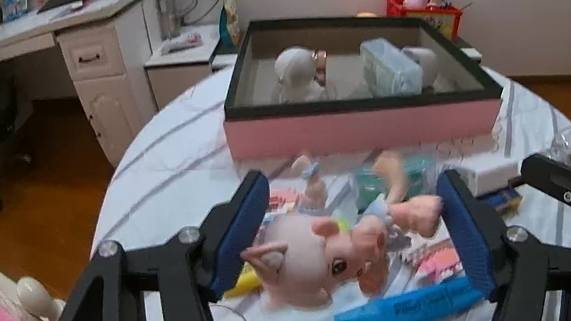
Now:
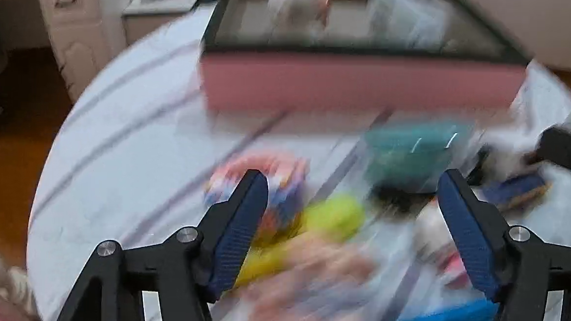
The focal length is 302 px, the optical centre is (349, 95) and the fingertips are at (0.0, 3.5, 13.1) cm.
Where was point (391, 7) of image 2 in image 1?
[378, 57]
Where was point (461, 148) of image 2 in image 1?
[428, 176]
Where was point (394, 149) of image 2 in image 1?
[381, 178]
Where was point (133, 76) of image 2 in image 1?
[170, 133]
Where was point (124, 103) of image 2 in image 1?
[165, 156]
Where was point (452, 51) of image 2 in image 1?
[436, 91]
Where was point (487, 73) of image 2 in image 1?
[466, 108]
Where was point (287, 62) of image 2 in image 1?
[291, 119]
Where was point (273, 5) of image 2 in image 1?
[278, 71]
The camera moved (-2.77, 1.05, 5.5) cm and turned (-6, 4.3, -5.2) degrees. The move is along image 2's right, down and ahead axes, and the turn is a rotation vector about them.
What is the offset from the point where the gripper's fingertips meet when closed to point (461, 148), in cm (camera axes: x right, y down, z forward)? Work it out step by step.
In image 1: (428, 176)
Lens distortion: small
Corrected for the turn = (428, 176) rotated by (6, -4.3, 5.2) degrees = (397, 147)
Shift in x = 397 - 461 = -64 px
Pixels from centre = 397 - 349 = 48 px
Depth = (focal length * move right - pixels from centre * move ahead) / shift = (302 * (-2.77) - 48 * 5.5) / (-64) = (-836.54 - 264) / (-64) = -1100.54 / (-64) = 17.2 cm
Right of the camera ~ 6.8 cm
Down from the camera ~ 3.2 cm
Offset = (right, down, depth) - fingertips = (6.8, 3.2, 17.2) - (0.0, 3.5, 13.1) = (6.8, -0.3, 4.1) cm
Between the fingers? no
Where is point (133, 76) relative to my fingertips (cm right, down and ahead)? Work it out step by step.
In image 1: (170, 133)
Lens distortion: too large to triangulate
Depth ~ 21.3 cm
Right of the camera ~ -18.8 cm
Down from the camera ~ -1.7 cm
Offset = (right, down, depth) - fingertips = (-18.8, -1.7, 21.3) - (0.0, 3.5, 13.1) = (-18.8, -5.2, 8.2) cm
Between the fingers? no
